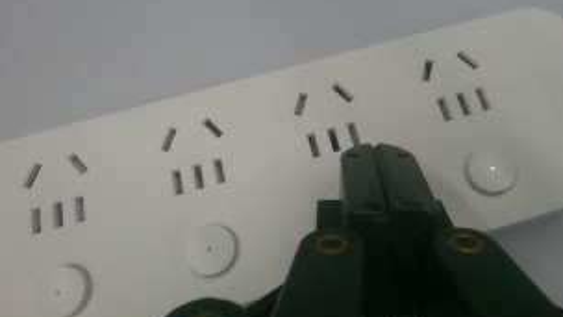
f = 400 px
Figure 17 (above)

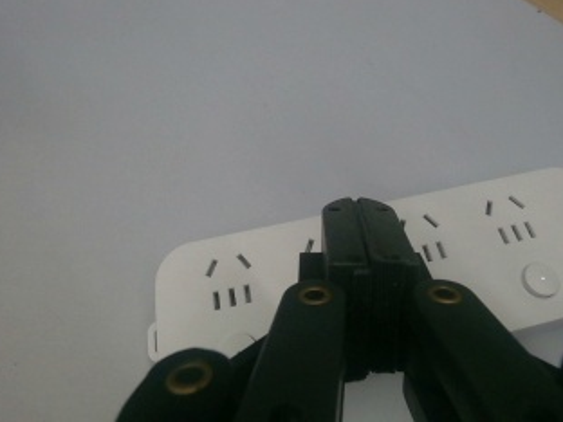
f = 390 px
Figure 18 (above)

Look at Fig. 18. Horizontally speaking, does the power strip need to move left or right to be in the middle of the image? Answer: left
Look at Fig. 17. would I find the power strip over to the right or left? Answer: left
